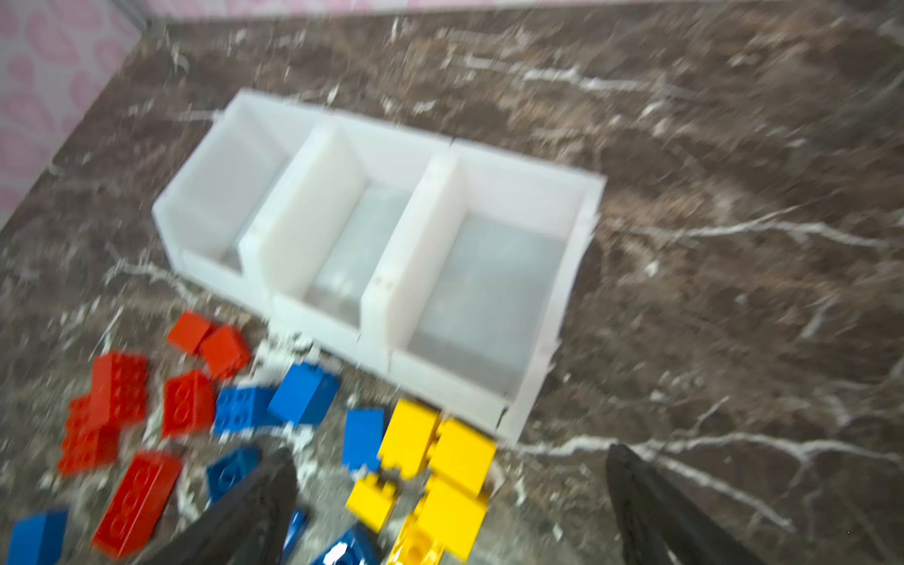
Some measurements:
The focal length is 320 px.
Lateral shift needed to align the end effector with the yellow lego at (409,436)? (Unit: centimetres) Number only. Positive means left. Answer: +3
With 20 centimetres more along my pointing direction, would I still be short of the yellow lego at (409,436)? Reply YES or NO. Answer: NO
Work out how far left or right the blue brick at (302,399) is from the claw. (Unit: centimetres) Number only. Use signs: + is left. Answer: +11
How far forward is the small yellow brick at (463,452), measured from the fingertips along where the gripper points? (Unit: centimetres) Number only. Answer: 9
